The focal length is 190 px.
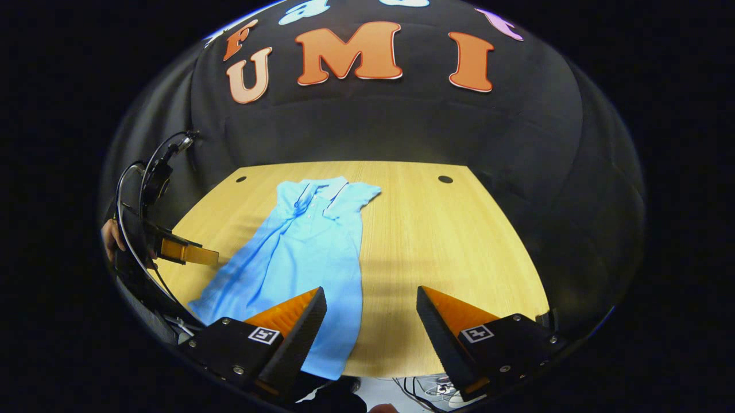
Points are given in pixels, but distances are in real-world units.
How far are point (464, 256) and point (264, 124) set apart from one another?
85.0 cm

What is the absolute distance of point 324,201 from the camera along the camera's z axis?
1.588 feet

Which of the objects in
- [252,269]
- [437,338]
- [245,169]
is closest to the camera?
[437,338]

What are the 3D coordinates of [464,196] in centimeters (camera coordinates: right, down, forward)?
(27.8, -4.8, 48.2)

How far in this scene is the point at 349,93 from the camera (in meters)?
0.497

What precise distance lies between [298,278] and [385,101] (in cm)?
61.5

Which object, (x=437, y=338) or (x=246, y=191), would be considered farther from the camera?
(x=246, y=191)

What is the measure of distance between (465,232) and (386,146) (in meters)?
0.453

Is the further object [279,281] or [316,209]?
[316,209]

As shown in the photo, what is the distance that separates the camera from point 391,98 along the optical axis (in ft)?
1.636

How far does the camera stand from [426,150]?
63.4 cm

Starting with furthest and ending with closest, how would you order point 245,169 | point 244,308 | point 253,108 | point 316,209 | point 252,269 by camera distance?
point 245,169
point 253,108
point 316,209
point 252,269
point 244,308

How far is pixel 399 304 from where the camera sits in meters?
0.249

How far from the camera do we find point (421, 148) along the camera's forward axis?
2.068 ft

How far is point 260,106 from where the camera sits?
1.740 ft

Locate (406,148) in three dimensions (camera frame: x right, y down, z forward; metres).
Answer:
(0.142, -0.263, 0.641)

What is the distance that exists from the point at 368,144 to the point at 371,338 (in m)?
0.660

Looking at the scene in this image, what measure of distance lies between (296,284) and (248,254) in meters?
0.138

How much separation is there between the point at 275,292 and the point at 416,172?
0.574m

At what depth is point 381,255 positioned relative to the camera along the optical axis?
0.334 meters

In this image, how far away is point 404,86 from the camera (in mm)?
458

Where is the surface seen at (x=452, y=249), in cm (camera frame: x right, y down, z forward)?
(16.6, 8.6, 33.3)
